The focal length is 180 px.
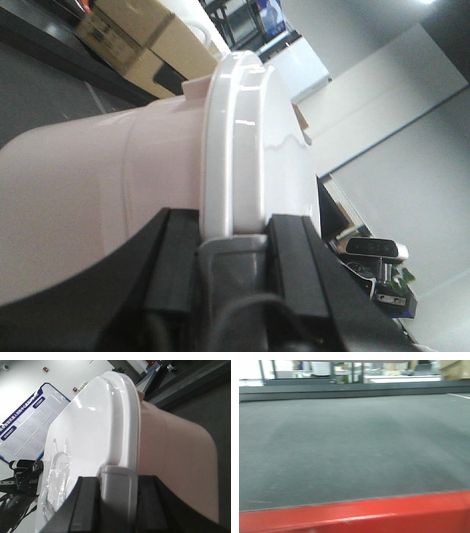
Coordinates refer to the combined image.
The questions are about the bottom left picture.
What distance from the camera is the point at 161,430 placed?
0.152 meters

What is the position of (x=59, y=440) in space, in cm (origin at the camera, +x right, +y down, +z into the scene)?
(-7.2, -0.1, 23.0)

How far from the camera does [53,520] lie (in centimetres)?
7.3

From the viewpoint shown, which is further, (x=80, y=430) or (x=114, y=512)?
(x=80, y=430)

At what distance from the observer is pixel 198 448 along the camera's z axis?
0.595 feet

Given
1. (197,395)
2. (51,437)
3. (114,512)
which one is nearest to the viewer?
(114,512)

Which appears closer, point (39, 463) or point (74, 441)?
point (74, 441)

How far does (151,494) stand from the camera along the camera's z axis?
8.9cm

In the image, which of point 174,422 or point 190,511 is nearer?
point 190,511

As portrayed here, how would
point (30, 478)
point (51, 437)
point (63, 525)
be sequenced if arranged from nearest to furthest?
1. point (63, 525)
2. point (51, 437)
3. point (30, 478)

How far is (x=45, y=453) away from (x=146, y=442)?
0.675 ft

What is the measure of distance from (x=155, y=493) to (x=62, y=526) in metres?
0.045

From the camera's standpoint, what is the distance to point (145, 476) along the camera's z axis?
0.342 ft

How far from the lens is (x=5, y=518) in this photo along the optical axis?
43.9 cm

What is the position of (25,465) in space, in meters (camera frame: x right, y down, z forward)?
(-0.229, 0.063, 0.460)

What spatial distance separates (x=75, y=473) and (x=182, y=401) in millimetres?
876

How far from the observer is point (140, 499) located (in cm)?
8.9

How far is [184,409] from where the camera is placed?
2.713 ft

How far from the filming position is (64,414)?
0.244m

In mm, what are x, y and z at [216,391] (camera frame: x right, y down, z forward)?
(399, -193, 711)

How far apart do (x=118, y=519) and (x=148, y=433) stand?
0.243ft

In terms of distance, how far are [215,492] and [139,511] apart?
147mm

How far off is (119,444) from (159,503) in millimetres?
46
